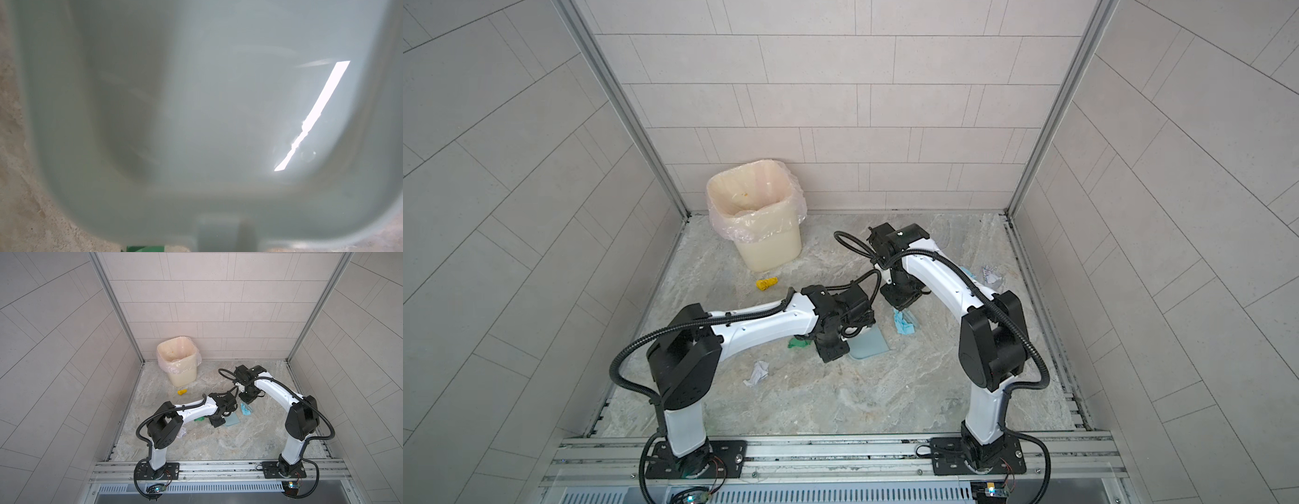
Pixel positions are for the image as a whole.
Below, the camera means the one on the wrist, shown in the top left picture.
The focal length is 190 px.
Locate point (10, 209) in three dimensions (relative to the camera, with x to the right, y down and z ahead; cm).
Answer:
(-16.7, 6.9, 17.8)

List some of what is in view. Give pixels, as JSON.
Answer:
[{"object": "pale blue dustpan", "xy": [220, 96]}]

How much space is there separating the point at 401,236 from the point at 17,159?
281 millimetres

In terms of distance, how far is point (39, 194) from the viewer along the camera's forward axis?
164mm

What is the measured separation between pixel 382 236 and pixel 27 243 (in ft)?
0.995

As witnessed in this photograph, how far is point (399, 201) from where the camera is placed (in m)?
0.097

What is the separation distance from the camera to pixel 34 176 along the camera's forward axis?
0.517 feet

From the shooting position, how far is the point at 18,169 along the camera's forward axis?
0.158m

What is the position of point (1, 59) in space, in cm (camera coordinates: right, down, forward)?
(-12.0, -3.7, 13.1)

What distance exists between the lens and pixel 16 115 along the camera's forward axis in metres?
0.142

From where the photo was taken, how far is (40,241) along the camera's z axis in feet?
0.608

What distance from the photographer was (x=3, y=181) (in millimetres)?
167

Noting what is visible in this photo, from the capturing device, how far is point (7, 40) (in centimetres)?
12.7
